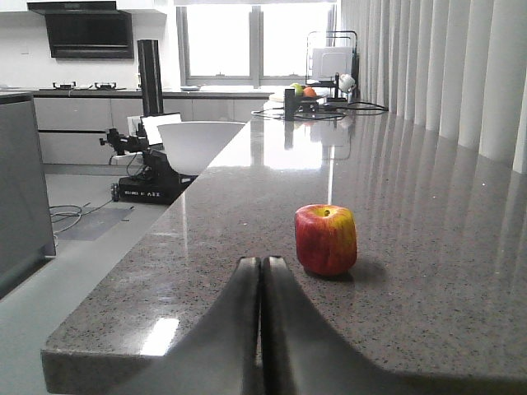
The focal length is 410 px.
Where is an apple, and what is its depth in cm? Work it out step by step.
Location: (324, 226)
Edge pixels: (326, 204), (326, 275)
Size in the image = 275 - 204 = 71 px
Physical size: about 7.1 cm
Distance from the camera = focal length * physical size / size in the image = 410 * 7.1 / 71 = 41.0 cm
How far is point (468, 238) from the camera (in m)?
0.499
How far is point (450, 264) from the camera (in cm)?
43.0
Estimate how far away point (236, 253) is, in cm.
45.6
